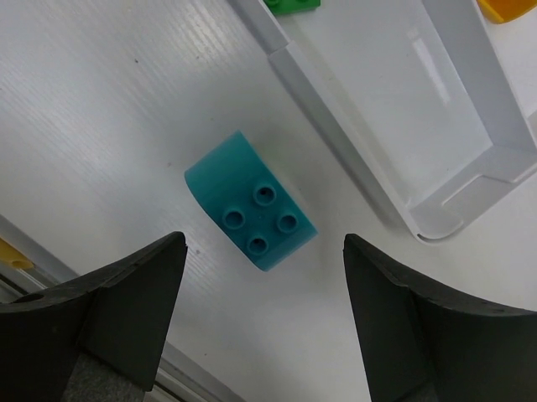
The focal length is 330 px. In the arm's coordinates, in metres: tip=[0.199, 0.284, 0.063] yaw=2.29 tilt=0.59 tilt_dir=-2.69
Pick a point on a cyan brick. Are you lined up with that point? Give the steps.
Cyan brick: at (251, 213)
Where the gripper would land: (263, 240)
Gap right in the picture ≈ -0.006 m
Gap up in the picture ≈ 0.016 m
Picture right, in the arm's axes = (cos(yaw), sin(yaw)) = (cos(2.29), sin(2.29)) = (-0.659, 0.752)
Picture up, in the arm's axes = (-sin(yaw), cos(yaw)) = (-0.752, -0.659)
Move = gap right × picture right + gap up × picture up = -0.006 × (-0.659, 0.752) + 0.016 × (-0.752, -0.659) = (-0.008, -0.015) m
New position = tip + move = (0.199, 0.284) + (-0.008, -0.015) = (0.191, 0.269) m
Distance to move = √((-0.008)² + (-0.015)²) = 0.017 m
Lined up (within 0.02 m)? 0.017 < 0.02, so yes
